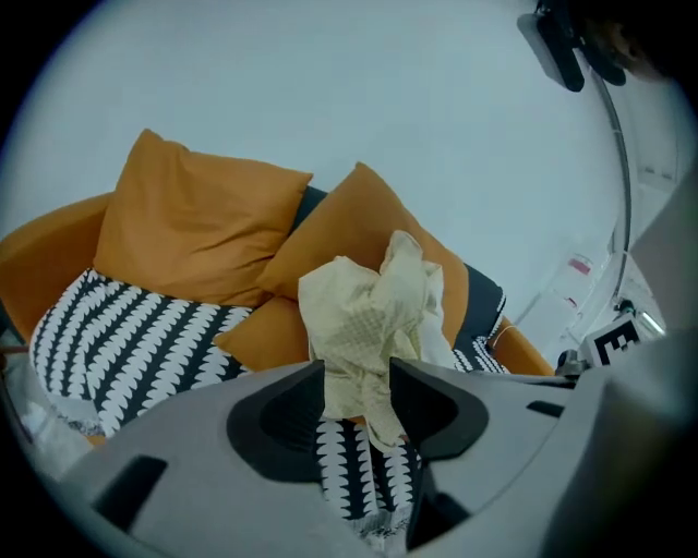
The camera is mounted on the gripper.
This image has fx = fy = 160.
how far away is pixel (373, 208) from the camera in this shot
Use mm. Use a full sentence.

The range from the camera to pixel (373, 208) is 326 mm.

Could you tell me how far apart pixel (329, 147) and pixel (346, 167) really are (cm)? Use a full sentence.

The distance separating pixel (329, 147) and pixel (346, 167) is roughly 7.8 cm.

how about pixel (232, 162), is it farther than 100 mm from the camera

Yep.

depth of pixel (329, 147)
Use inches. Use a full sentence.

Seen from the camera, pixel (329, 147) lies at a depth of 16.3 in.

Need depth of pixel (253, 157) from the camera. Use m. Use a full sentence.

Pixel (253, 157) is at a depth of 0.401 m.

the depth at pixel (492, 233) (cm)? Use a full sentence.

Pixel (492, 233) sits 57.1 cm from the camera.

